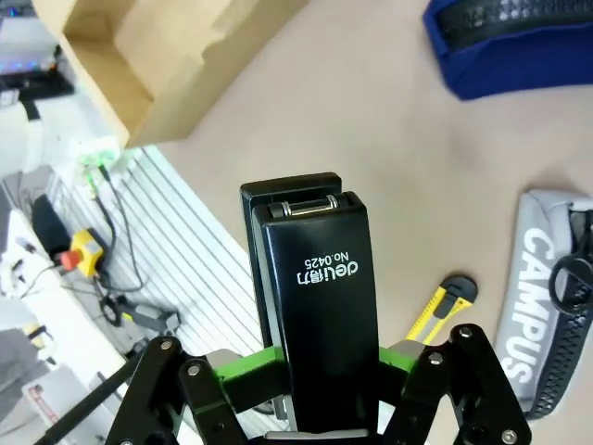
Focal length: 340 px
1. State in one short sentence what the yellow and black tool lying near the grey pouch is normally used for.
It is a utility knife, used for cutting things such as paper, tape or cardboard.
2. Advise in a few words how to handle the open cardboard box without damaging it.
Lift gently, without crushing the sides.
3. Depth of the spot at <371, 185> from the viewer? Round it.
Approx. 11 in
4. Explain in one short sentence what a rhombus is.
A rhombus is a four-sided flat shape whose sides are all the same length.
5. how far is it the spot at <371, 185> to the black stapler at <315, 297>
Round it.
Approx. 8 in
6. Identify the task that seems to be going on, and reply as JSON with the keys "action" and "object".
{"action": "gripping", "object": "black stapler"}
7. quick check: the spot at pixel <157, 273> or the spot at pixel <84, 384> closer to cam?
The spot at pixel <157, 273>
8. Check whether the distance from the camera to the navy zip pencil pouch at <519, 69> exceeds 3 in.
Yes
